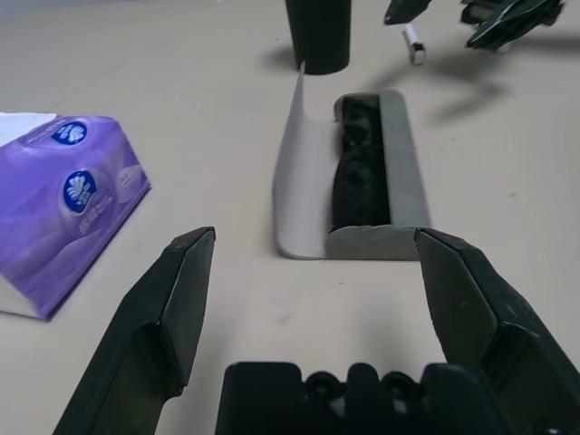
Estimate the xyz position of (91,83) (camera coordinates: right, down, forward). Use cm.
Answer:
(-26.1, -17.4, 46.2)

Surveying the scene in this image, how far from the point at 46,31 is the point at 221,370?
2.865 feet

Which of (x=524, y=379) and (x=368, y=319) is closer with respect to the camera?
(x=524, y=379)

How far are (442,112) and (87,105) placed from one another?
382 mm

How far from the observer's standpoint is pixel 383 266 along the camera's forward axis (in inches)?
7.48

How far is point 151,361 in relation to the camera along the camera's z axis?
7.9 centimetres

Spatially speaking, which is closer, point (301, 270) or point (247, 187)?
point (301, 270)

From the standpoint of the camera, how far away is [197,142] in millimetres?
315

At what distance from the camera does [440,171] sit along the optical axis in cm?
23.9

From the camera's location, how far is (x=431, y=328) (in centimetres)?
16.2

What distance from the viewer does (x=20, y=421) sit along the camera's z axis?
157 millimetres

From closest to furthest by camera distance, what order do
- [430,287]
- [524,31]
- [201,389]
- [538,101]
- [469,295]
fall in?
[469,295] → [430,287] → [201,389] → [524,31] → [538,101]

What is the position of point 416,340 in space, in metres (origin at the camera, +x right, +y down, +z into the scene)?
(0.056, 0.055, 0.159)

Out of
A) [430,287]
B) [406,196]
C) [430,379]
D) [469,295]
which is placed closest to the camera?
[430,379]

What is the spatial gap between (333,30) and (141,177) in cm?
23.5

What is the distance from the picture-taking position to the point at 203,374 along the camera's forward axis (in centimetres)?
16.1

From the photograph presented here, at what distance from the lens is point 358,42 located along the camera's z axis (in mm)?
436

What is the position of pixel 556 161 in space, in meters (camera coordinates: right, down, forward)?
(0.172, -0.036, 0.229)

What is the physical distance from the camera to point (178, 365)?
0.084m

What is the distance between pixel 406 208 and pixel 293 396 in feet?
0.472

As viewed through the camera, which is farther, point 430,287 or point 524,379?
point 430,287

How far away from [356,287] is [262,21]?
1.689 feet

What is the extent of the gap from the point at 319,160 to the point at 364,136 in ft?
0.131
